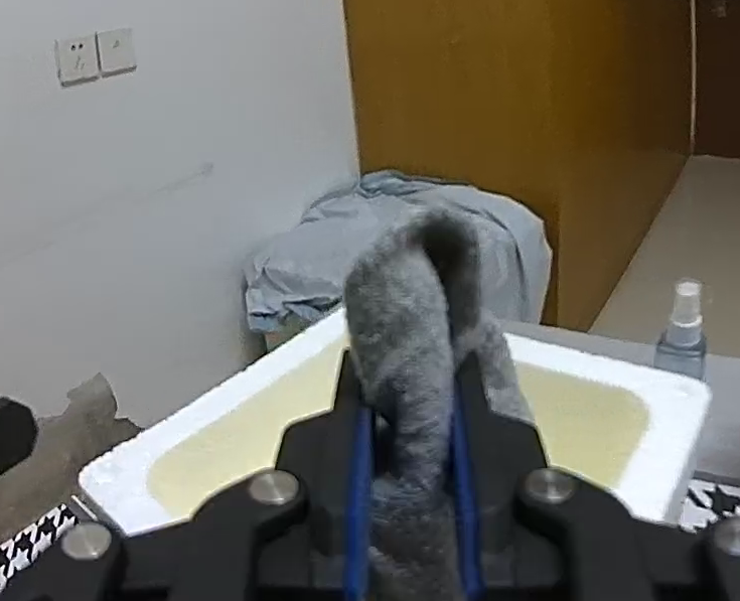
Could you work out the distance between the spot at (548, 71) and the spot at (578, 6)?
a. 15.5 in
b. 7.0 in
c. 10.5 in
d. 4.7 in

c.

Could you work out the distance between the spot at (337, 492) and the spot at (298, 398)?
a. 7.7 in
b. 4.8 in
c. 2.9 in

a.

Could you work out the distance between the spot at (588, 399) and the spot at (544, 221)?
a. 28.0 in
b. 52.2 in
c. 15.0 in
d. 97.2 in

b.

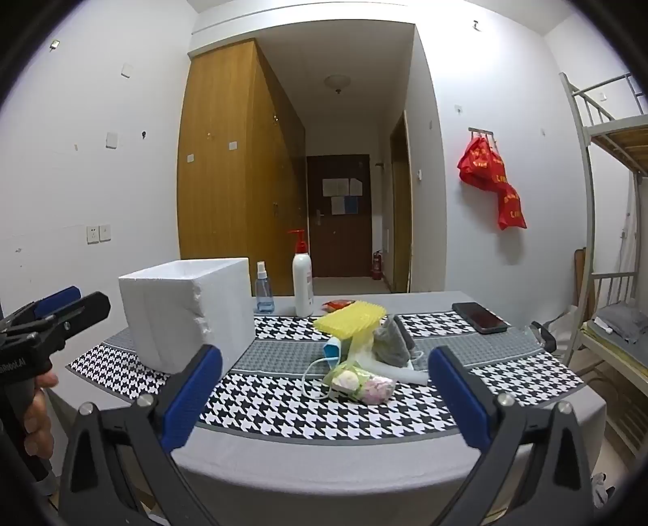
Could you work out the distance between the spot at (176, 338) and the spot at (429, 230)?
a. 97.8 in
b. 69.1 in
c. 34.5 in
d. 48.9 in

b.

Could you work out the distance between the spot at (212, 83) and the spot at (319, 301)?
a. 75.0 in
b. 119.4 in
c. 190.1 in

a.

Could you work out the distance between the spot at (424, 213) and the spot at (404, 323)?
a. 135.4 in
b. 90.1 in
c. 60.0 in
d. 203.5 in

c.

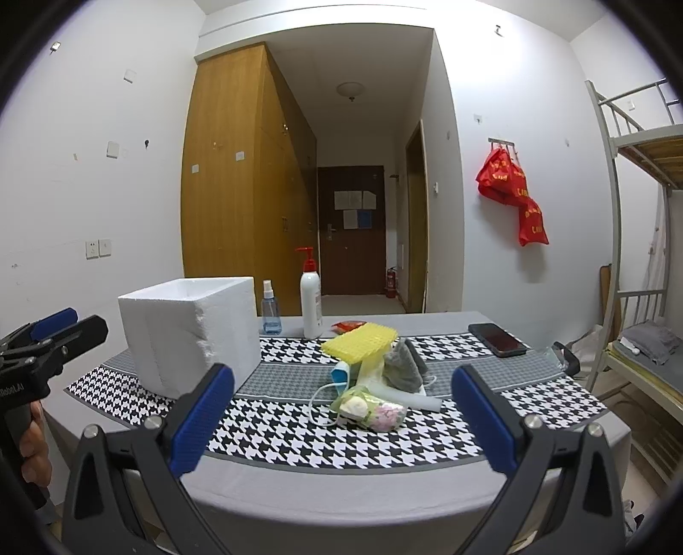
Could you work out the distance between the spot at (342, 170) and the spot at (276, 290)?
a. 247.3 in
b. 161.0 in
c. 379.8 in
d. 104.8 in

d.

Could you work out the distance between the spot at (420, 276) and the spot at (314, 422)?
a. 72.6 in
b. 111.3 in

b.

Could you work out the distance between the spot at (234, 270) and the spot at (322, 274)?
a. 102.9 in
b. 167.1 in

a.

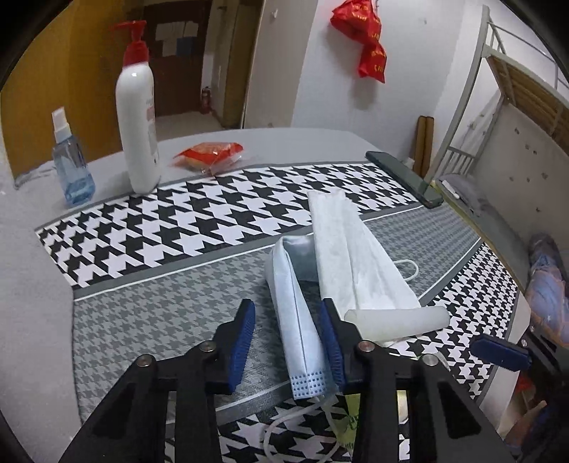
Could you work out the distance between the spot at (363, 366) and the spot at (351, 64)?
a. 88.9 in
b. 60.1 in
c. 131.5 in
d. 194.4 in

b.

Could you work out the distance between the spot at (467, 279) and the spot at (218, 155)?
a. 29.0 in
b. 13.8 in
c. 6.6 in
d. 3.1 in

b.

Could you work out the distance between the spot at (243, 250) and the spot at (254, 89)?
a. 34.2 in
b. 72.6 in

b.

